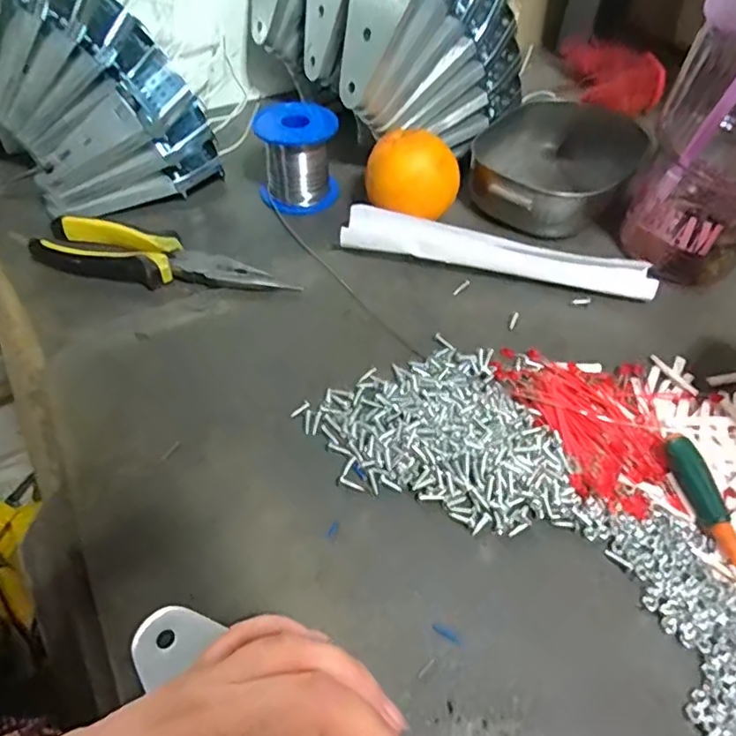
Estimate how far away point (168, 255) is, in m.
0.400
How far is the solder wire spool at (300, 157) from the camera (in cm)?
47.4
